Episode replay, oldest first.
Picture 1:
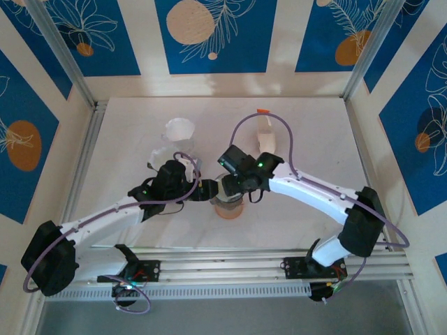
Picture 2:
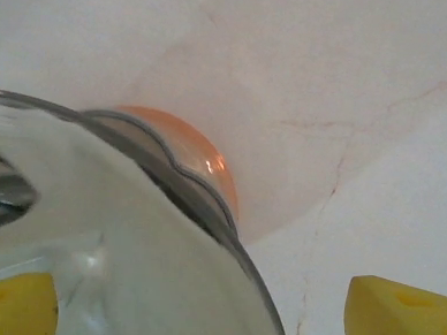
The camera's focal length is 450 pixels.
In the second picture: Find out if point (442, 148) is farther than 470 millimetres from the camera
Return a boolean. false
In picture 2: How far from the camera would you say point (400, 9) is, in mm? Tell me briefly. It's 225 millimetres away.
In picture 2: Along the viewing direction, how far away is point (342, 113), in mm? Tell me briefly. That's 230 millimetres.
